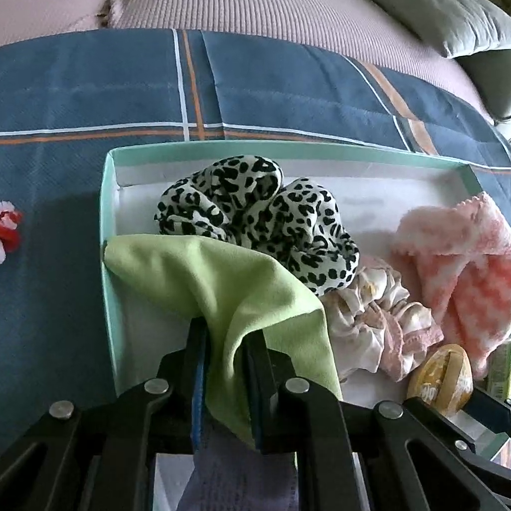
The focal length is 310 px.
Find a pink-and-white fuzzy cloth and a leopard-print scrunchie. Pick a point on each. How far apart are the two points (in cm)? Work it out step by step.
Pink-and-white fuzzy cloth: pixel (468, 258), depth ~ 12.9 cm
Leopard-print scrunchie: pixel (238, 202), depth ~ 13.6 cm
Difference in the image plane ~ 13.2 cm
Depth difference = 13.6 - 12.9 = 0.7 cm
Total distance = sqrt(difference in the image plane**2 + depth difference**2) = sqrt(13.2**2 + 0.7**2) = 13.2 cm
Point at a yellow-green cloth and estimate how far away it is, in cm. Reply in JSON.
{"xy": [233, 285], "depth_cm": 11.0}
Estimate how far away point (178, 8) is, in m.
0.281
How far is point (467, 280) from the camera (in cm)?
14.5
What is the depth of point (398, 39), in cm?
36.3
